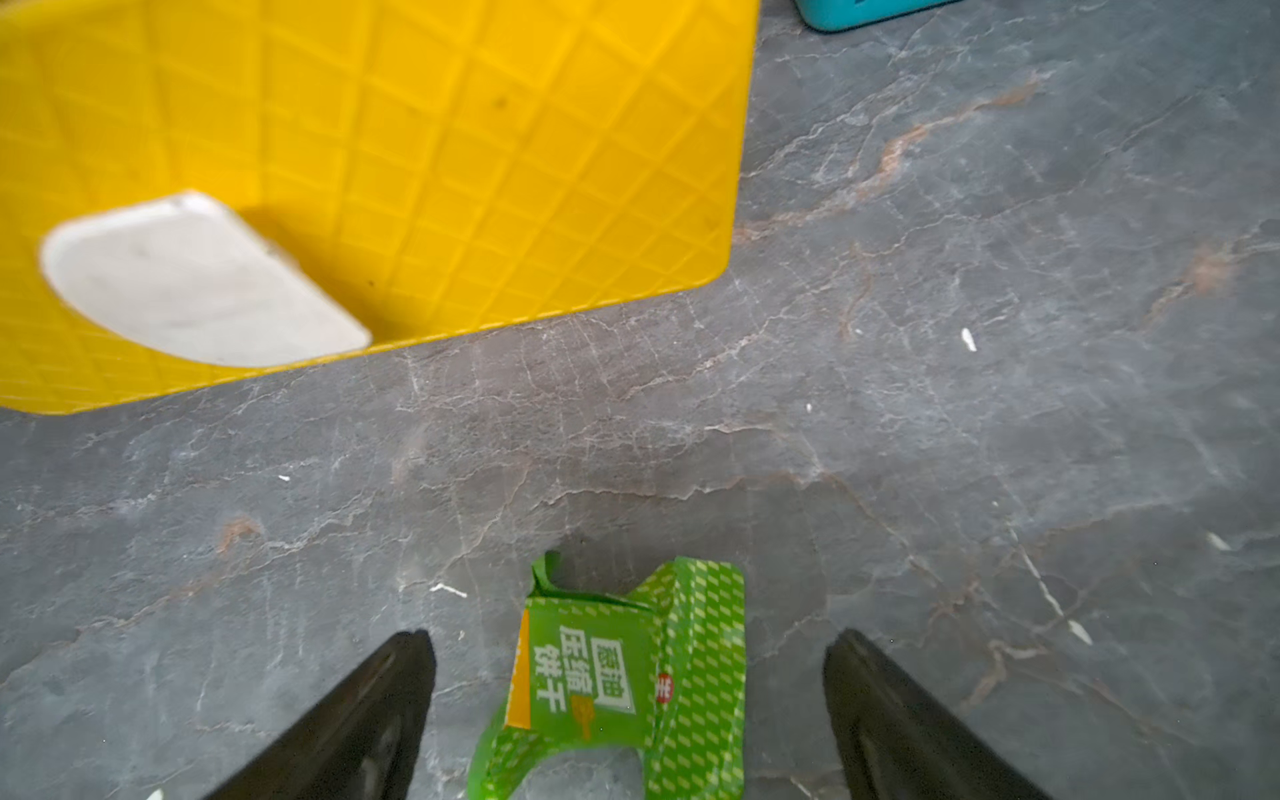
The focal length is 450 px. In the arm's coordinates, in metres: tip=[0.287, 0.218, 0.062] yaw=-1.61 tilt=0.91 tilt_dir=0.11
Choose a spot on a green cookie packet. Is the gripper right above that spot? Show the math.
Green cookie packet: pixel (629, 673)
Going straight down, the gripper lands at: (653, 645)
Error right in the picture ≈ -0.007 m
Error up in the picture ≈ -0.006 m
Picture right, in the arm's axes = (cos(yaw), sin(yaw)) = (cos(-1.61), sin(-1.61)) = (-0.039, -0.999)
Picture up, in the arm's axes = (-sin(yaw), cos(yaw)) = (0.999, -0.039)
Move = error right · picture right + error up · picture up = -0.007 · (-0.039, -0.999) + (-0.006) · (0.999, -0.039) = (-0.006, 0.007) m
Target = tip + move = (0.287, 0.218) + (-0.006, 0.007) = (0.281, 0.225) m
Length of the move = √((-0.006)² + 0.007²) = 0.009 m
Lined up (within 0.02 m)? 0.009 < 0.02, so yes
